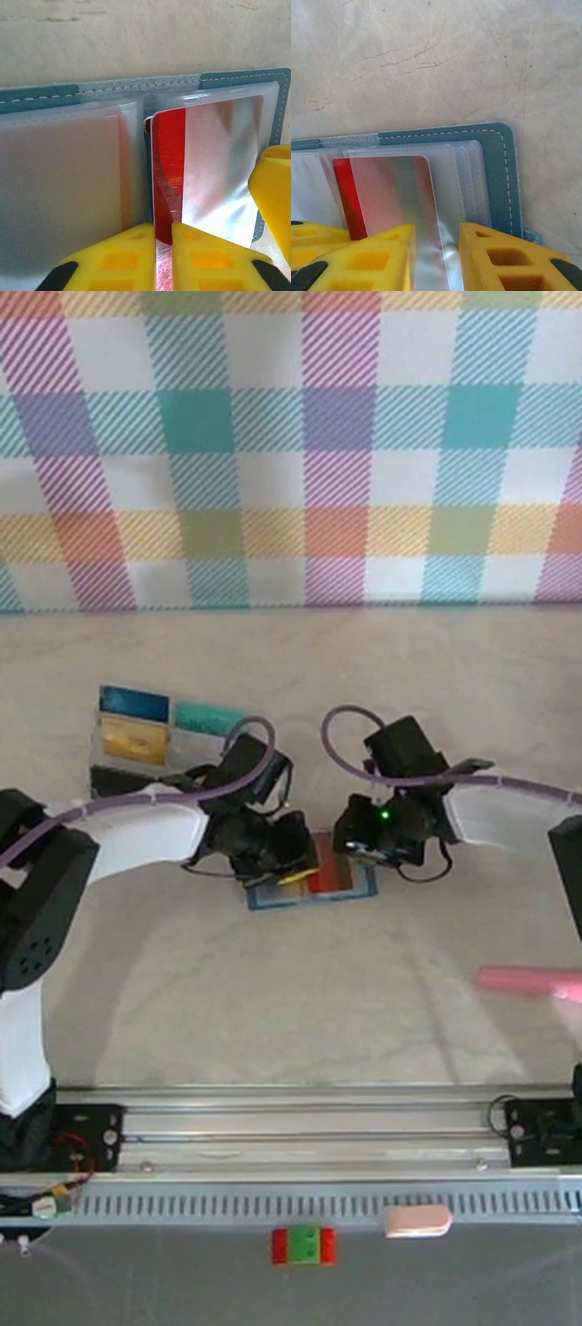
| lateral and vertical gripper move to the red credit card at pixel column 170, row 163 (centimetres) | 0 right / 3 up |
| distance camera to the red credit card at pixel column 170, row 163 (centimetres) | 9 |
